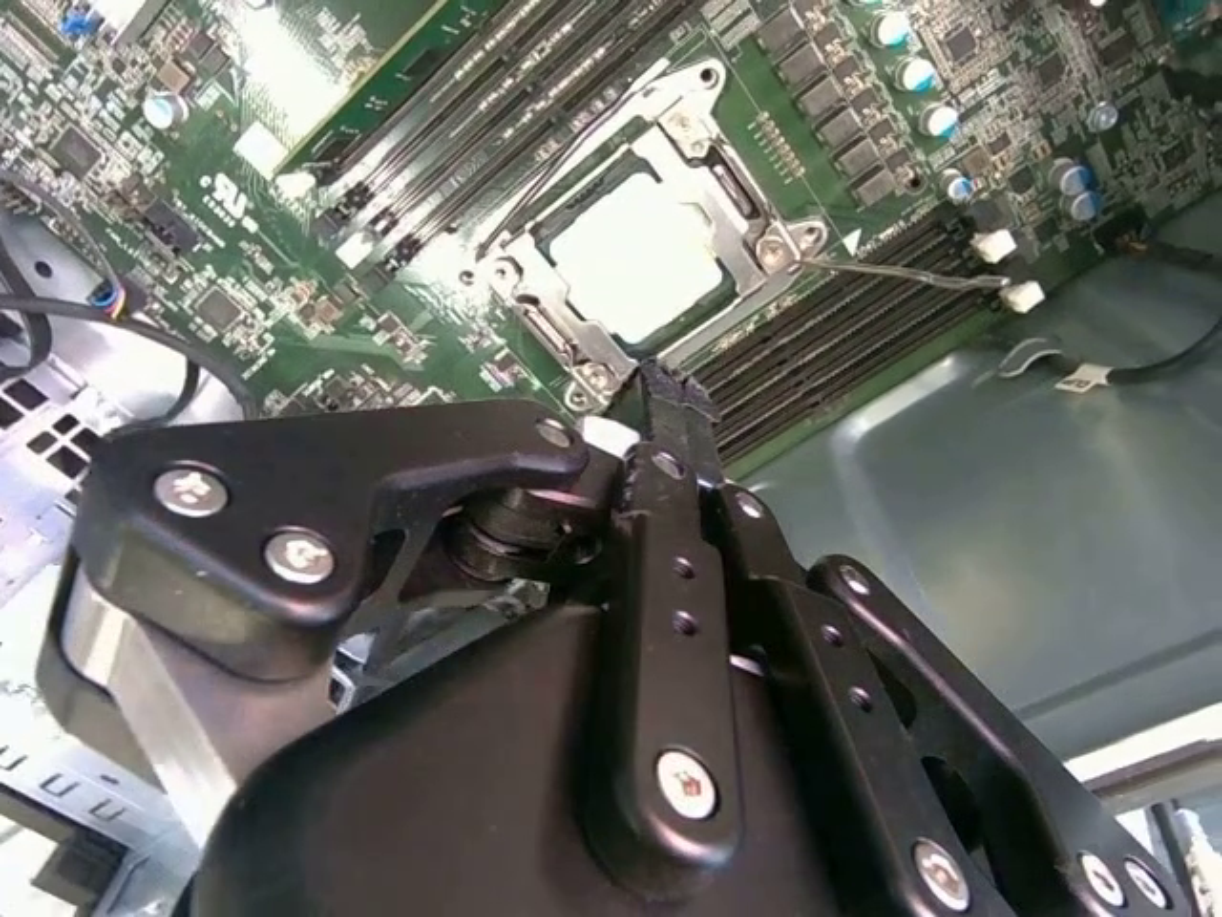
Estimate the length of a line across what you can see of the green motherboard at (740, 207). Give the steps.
Physical span ≈ 34.1 cm
Edge pixels: (71, 207), (1184, 207)
Span in pixels = 1184 − 71 = 1113 px
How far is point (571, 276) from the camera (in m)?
0.23
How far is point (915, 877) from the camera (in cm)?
6.2
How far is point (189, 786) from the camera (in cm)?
6.4
